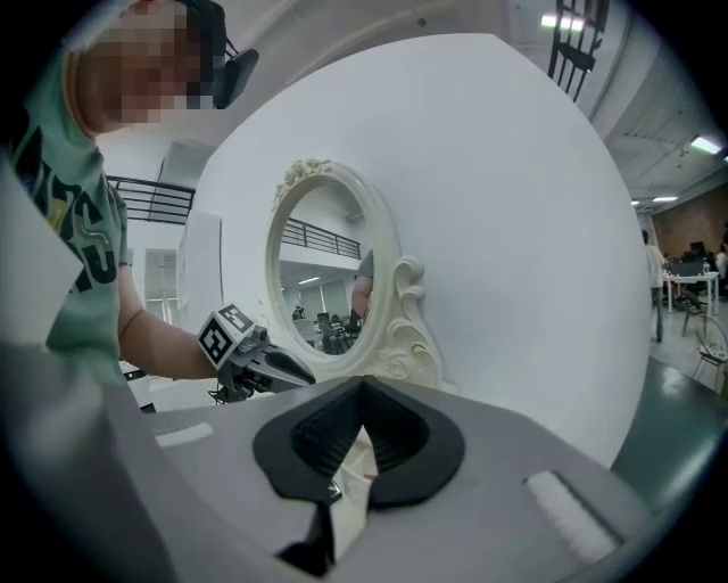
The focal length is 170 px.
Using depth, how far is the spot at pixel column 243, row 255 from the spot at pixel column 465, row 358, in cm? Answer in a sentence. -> The spot at pixel column 465, row 358 lies at a distance from the spot at pixel column 243, row 255 of about 102 cm.
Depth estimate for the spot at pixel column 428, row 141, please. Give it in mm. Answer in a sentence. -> The estimated depth of the spot at pixel column 428, row 141 from the camera is 327 mm.
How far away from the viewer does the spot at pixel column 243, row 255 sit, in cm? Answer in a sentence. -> The spot at pixel column 243, row 255 appears at a camera distance of 79 cm.
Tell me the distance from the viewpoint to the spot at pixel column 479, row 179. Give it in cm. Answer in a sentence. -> From the viewpoint of this photo, the spot at pixel column 479, row 179 is 29 cm away.
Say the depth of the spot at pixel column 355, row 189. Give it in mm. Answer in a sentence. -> Measured from the camera, the spot at pixel column 355, row 189 is 394 mm away.
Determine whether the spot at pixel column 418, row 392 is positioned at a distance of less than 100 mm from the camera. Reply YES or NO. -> YES.
